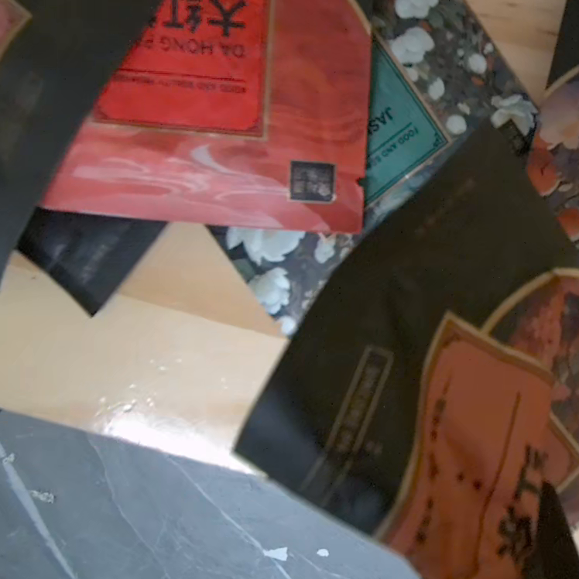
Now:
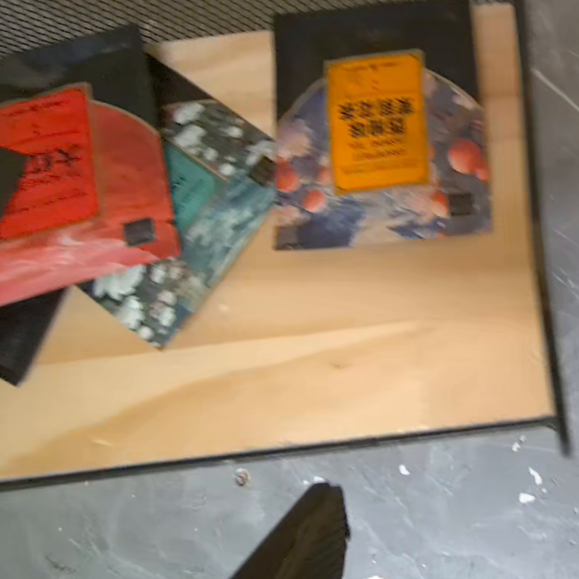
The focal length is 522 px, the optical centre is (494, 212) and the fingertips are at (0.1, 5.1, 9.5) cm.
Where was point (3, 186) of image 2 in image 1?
[119, 31]
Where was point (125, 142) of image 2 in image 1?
[319, 25]
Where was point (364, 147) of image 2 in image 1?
out of view
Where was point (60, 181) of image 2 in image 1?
[209, 56]
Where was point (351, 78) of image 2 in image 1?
out of view
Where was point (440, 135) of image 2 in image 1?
out of view
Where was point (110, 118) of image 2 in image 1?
out of view
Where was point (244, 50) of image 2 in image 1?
out of view
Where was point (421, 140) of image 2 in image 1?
out of view
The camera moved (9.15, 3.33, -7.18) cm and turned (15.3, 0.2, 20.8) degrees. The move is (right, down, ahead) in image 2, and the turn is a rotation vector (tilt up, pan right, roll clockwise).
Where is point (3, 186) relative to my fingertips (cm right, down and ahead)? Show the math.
Same point in image 1: (119, 31)
Lens distortion: small
Without the rotation = (119, 31) rotated by (-15.3, -0.2, -20.8) degrees = (110, 314)
Disparity in y = 314 - 186 = 128 px
Pixels from centre = 314 - 212 = 102 px
Depth = (focal length × move down - pixels from centre × move ahead) / disparity = (522 × 3.33 - 102 × (-7.18)) / 128 = (1738.26 - (-732.36)) / 128 = 2470.62 / 128 = 19.3 cm
Right of the camera ≈ -18.3 cm
Down from the camera ≈ -0.9 cm
Offset = (right, down, depth) - fingertips = (-18.3, -0.9, 19.3) - (0.1, 5.1, 9.5) = (-18.4, -6.0, 9.8) cm
If I closed now, would that point be between the fingertips? no
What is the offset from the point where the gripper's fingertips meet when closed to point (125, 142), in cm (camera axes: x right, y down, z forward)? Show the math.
Same point in image 1: (319, 25)
Lens distortion: small
Without the rotation = (319, 25) rotated by (-15.3, -0.2, -20.8) degrees = (296, 239)
Disparity in x = 296 - 125 = 171 px
Pixels from centre = 296 - 494 = -198 px
Depth = (focal length × move right - pixels from centre × move ahead) / disparity = (522 × 9.15 - (-198) × (-7.18)) / 171 = (4776.3 - 1421.64) / 171 = 3354.66 / 171 = 19.6 cm
Right of the camera = (x - centre x) × depth / focal length = (125 - 494) × 19.6 / 522 = -13.9 cm
Down from the camera = (y - centre y) × depth / focal length = (142 - 212) × 19.6 / 522 = -2.6 cm
Offset = (right, down, depth) - fingertips = (-13.9, -2.6, 19.6) - (0.1, 5.1, 9.5) = (-14.0, -7.7, 10.1) cm
If I closed now, would that point be between the fingertips? no
